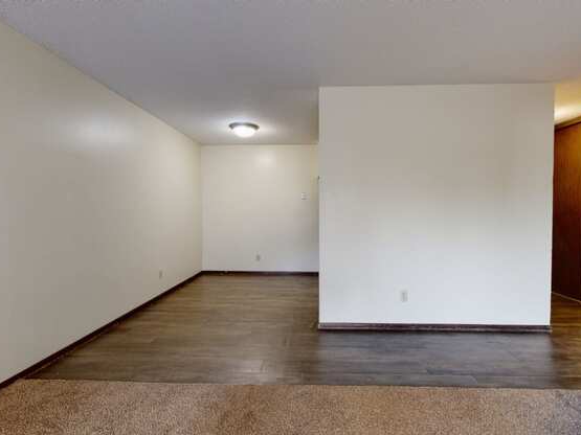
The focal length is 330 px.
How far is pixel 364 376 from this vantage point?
2.40 meters

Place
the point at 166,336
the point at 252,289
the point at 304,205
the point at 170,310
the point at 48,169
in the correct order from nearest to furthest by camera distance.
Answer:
the point at 48,169 → the point at 166,336 → the point at 170,310 → the point at 252,289 → the point at 304,205

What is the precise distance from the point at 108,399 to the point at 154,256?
2486mm

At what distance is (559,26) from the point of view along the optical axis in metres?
2.21

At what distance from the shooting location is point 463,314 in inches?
130

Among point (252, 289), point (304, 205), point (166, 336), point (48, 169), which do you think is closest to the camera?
point (48, 169)

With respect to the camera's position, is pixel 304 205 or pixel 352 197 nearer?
pixel 352 197

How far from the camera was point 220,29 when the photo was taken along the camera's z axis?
2.32m

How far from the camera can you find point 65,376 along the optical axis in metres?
2.47

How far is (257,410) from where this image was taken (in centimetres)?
201

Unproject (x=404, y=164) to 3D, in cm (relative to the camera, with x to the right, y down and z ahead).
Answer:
(115, -53, 332)

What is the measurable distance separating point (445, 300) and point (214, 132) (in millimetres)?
4046

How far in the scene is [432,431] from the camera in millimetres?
1788

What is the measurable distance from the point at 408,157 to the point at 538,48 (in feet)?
4.21

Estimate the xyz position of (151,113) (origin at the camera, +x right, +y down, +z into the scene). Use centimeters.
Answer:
(-177, -133, 430)

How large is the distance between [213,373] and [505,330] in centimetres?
280

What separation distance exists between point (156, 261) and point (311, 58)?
327 centimetres

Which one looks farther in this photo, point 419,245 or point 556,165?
point 556,165

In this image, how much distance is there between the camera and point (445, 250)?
332 centimetres

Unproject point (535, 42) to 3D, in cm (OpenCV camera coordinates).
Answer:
(181, -130, 242)

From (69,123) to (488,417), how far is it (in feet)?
12.3

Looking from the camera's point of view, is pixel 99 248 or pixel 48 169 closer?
pixel 48 169

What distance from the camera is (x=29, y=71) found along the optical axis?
8.23 feet
